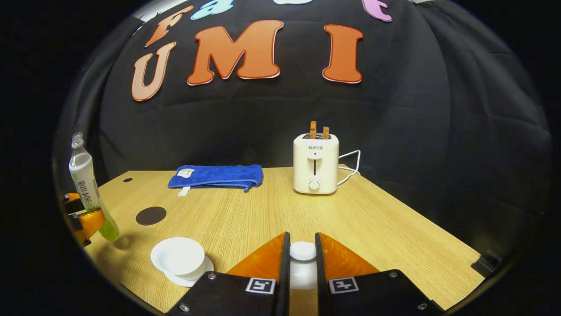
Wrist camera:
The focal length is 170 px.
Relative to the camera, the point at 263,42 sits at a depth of 19.6 in.
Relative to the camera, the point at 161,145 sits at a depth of 23.7 in.
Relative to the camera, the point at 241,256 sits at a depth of 8.5 in.
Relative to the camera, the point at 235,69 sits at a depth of 21.1 in.
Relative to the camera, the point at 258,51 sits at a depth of 20.1 in.
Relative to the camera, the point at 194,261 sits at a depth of 5.4 in.
